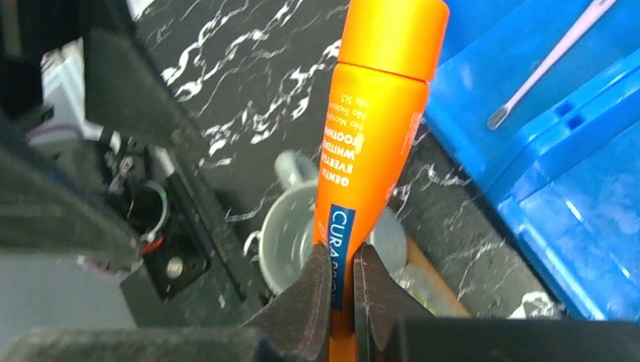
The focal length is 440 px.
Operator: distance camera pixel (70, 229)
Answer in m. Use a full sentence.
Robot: Pixel (70, 229) appears at a camera distance of 0.187 m.
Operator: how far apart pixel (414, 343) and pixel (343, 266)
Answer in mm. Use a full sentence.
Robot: The estimated distance from pixel (343, 266) to pixel (414, 343) is 94 mm.
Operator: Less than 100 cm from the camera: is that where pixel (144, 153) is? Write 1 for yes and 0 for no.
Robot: 1
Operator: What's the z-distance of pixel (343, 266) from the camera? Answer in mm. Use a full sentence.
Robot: The range from the camera to pixel (343, 266) is 126 mm.
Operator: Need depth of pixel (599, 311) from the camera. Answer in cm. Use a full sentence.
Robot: Along the camera's viewing axis, pixel (599, 311) is 28.5 cm out.
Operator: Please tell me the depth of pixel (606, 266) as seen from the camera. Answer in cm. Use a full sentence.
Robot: Measured from the camera, pixel (606, 266) is 33.2 cm away.
